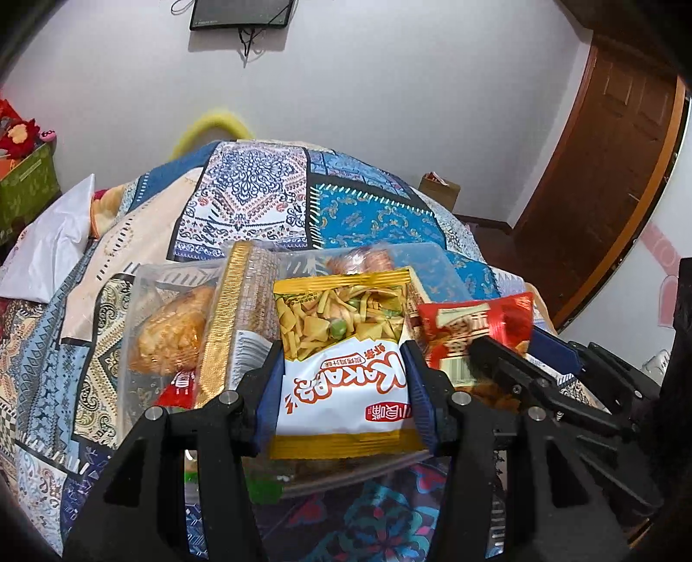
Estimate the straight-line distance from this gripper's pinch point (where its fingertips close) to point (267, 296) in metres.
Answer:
0.048

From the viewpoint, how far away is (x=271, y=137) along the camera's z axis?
1.050m

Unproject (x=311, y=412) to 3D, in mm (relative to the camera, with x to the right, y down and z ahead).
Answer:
(-13, 49, 88)

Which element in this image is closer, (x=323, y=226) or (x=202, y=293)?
(x=202, y=293)

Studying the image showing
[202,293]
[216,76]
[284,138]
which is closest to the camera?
[202,293]

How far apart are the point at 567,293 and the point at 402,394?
1955 mm

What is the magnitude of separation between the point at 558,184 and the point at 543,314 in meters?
1.733

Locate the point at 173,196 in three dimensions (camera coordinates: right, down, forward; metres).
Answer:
(-0.241, -0.116, 0.301)

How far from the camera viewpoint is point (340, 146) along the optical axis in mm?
1175

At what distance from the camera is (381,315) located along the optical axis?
0.370 ft

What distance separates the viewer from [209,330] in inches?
4.31

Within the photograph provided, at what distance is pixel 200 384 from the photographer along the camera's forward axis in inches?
3.58

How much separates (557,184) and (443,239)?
1.760 metres

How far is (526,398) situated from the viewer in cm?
8.5

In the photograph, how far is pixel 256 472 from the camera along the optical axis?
9.2 cm

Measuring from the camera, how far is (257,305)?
12.7cm

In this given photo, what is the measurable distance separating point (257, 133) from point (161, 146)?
468 mm

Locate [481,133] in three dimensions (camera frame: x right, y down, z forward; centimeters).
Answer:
(79.9, -86.4, 125.5)

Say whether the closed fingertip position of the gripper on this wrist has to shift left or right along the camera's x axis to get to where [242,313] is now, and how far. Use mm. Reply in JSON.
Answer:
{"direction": "left", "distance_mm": 49}

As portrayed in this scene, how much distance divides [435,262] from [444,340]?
4.00 inches

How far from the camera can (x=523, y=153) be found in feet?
4.617

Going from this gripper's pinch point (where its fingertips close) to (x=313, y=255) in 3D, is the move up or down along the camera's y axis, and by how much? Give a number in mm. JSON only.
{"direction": "up", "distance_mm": 52}

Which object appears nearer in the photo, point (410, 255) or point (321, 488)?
point (321, 488)

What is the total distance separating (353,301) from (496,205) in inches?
80.77

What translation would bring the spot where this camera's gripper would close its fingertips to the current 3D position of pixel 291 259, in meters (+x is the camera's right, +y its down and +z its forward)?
(-0.039, -0.049, 0.059)

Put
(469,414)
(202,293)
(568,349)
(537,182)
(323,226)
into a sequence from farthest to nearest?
(537,182) → (323,226) → (202,293) → (568,349) → (469,414)

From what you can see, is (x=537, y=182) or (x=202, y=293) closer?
(x=202, y=293)
